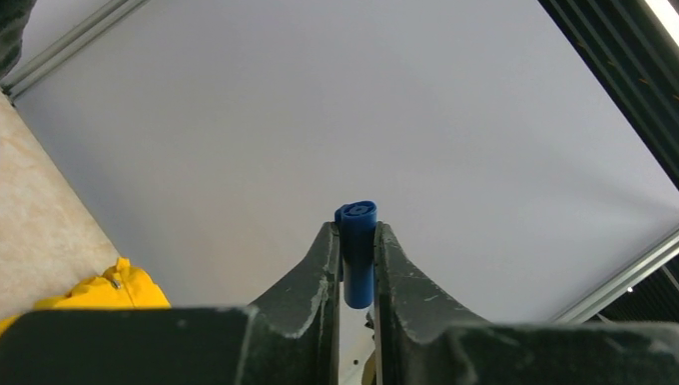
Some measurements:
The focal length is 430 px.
The distance between the camera and pixel 638,130 comes out to 103 inches.
The camera is separated from pixel 424,323 by 3 inches.
The vector from pixel 638,130 to pixel 386,209 has a length of 101 inches.
The z-distance from the camera to pixel 427,261 is 34 inches.
The image puts pixel 524,61 at a depth of 32 inches.
From the viewpoint of this photo, pixel 386,209 is 34 inches away.
The estimated distance from pixel 405,151 to pixel 524,61 is 12 inches.
